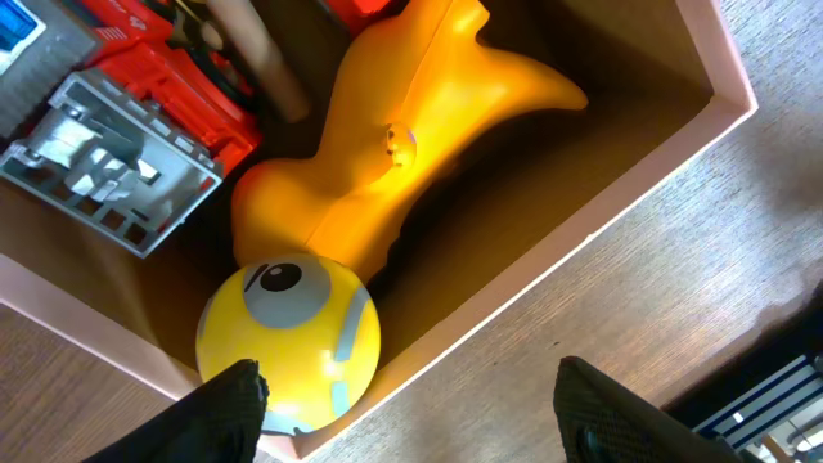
How far is the yellow ball from my fingertips?
(a) 48 mm
(b) 33 mm
(c) 23 mm
(d) 16 mm
(a)

Along the approach direction, how far must the gripper still advance to reach the orange-yellow toy at pixel x=427, y=88?
(a) 41 mm
(b) 77 mm
(b)

what's the in-plane offset to the orange-yellow toy at pixel x=427, y=88 from the tool tip's line
(a) right 6 mm, then down 54 mm
(b) right 6 mm, then up 54 mm
(b)

